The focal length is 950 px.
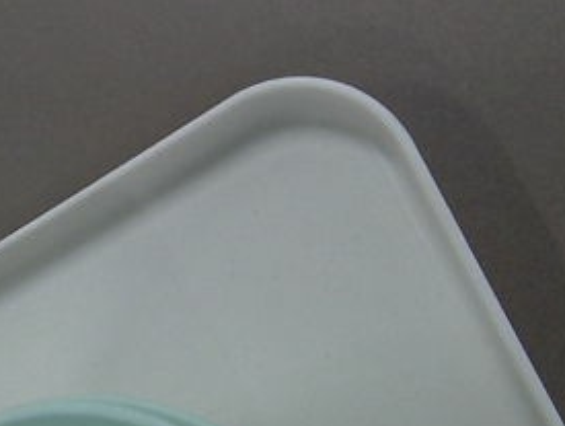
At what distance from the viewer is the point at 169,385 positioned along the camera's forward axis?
0.25 metres

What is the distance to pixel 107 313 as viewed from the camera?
0.26 metres

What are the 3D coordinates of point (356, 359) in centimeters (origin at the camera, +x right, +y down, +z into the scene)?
(1.8, 3.6, 23.7)

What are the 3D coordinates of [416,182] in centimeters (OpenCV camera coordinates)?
(3.2, -0.7, 23.9)

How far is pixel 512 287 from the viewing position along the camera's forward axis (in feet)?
0.76

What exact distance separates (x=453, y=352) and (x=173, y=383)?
7.2cm

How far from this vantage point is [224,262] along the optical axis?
0.819ft

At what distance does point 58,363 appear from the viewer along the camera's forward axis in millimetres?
259

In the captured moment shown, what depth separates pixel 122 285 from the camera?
25.7 cm

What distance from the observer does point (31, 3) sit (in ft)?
0.91

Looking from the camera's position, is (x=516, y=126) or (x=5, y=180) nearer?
(x=516, y=126)

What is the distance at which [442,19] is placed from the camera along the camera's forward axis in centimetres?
24.5

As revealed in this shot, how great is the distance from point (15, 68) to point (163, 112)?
5.0 cm

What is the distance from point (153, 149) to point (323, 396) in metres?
0.08

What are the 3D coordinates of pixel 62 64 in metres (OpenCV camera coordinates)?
(-0.063, -0.042, 0.272)

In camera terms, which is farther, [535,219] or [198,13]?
[198,13]

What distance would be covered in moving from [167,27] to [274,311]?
0.274 ft

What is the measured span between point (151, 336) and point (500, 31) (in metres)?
0.12

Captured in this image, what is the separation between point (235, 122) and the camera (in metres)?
0.25

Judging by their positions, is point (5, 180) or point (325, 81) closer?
point (325, 81)

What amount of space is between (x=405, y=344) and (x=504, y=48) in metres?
0.07
